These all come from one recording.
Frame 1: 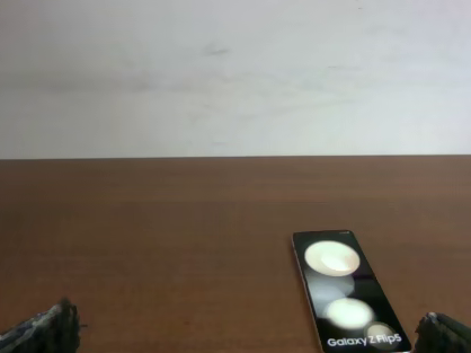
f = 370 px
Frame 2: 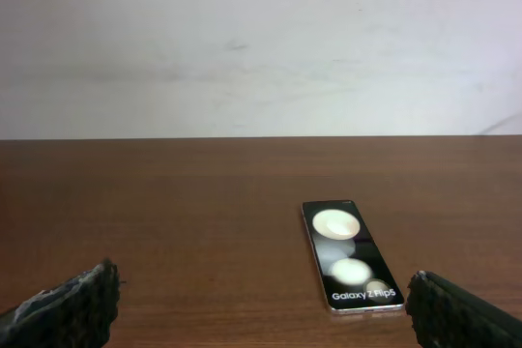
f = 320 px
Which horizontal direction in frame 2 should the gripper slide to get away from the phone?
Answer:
Left
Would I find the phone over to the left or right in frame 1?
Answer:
Right
